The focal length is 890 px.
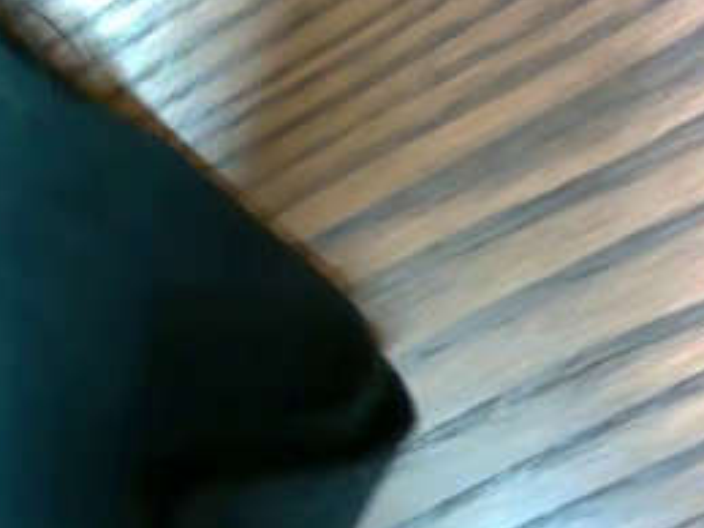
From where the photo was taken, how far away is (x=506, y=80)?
11.1 centimetres

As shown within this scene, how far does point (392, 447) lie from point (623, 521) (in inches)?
1.32

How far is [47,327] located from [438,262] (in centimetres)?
5.1

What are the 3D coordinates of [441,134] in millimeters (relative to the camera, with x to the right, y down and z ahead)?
(10, -15, 112)

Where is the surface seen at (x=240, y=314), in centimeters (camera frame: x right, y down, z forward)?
(-1.5, 0.7, 11.5)

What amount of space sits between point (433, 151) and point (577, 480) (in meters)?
0.050

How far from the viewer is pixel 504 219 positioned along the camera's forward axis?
0.116m

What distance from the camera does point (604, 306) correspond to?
0.395ft

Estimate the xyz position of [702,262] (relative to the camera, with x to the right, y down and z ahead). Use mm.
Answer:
(42, 0, 120)

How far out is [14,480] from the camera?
116 millimetres

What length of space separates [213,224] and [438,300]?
0.100 feet

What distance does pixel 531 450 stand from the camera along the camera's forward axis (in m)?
0.125

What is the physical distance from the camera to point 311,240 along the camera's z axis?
0.374ft

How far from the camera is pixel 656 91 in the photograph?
0.113 m

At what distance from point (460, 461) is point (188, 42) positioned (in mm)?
66

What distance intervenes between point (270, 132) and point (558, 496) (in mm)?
64

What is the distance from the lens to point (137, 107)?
107 millimetres

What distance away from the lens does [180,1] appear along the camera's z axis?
10.4 cm
